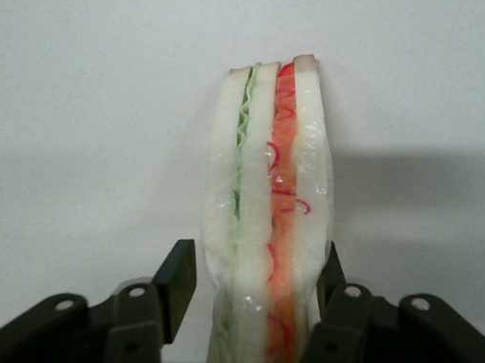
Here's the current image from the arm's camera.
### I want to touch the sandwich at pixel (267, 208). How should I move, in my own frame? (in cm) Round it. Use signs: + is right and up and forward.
(1, 3, -2)

